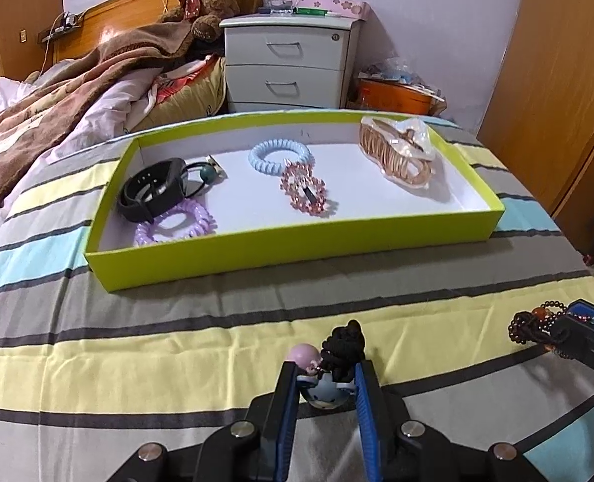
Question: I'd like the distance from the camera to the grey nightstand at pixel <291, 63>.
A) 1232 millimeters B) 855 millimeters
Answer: B

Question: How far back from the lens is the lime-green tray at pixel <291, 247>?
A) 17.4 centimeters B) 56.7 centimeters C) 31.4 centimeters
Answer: A

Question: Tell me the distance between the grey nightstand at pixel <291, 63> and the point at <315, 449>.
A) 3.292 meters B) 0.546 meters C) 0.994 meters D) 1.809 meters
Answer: C

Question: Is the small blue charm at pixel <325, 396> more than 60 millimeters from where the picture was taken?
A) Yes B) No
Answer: A

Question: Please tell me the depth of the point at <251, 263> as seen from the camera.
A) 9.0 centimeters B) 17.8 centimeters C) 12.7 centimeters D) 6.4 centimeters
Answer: B

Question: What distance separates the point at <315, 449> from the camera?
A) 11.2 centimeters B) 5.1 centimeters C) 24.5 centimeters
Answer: A

